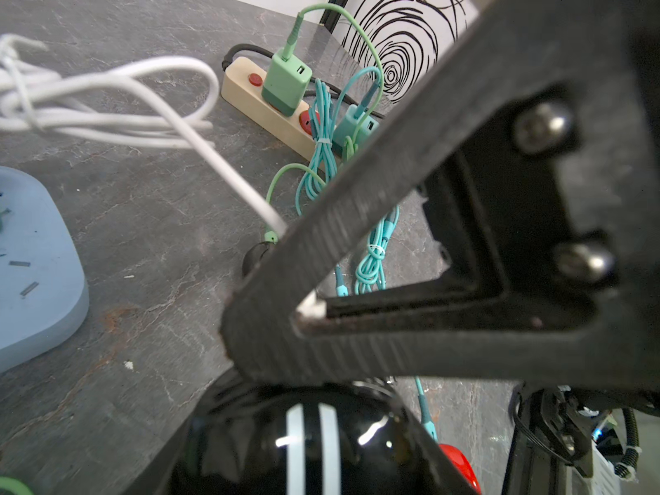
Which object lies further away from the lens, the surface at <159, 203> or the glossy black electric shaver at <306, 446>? The surface at <159, 203> is more distant.
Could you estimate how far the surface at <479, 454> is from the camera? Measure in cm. It's about 26cm away.
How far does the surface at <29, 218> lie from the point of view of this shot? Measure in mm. I'd say 128mm.
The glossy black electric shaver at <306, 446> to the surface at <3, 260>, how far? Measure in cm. Approximately 16cm.
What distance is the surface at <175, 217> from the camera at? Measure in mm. 207mm from the camera.
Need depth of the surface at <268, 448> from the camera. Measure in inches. Approximately 2in.
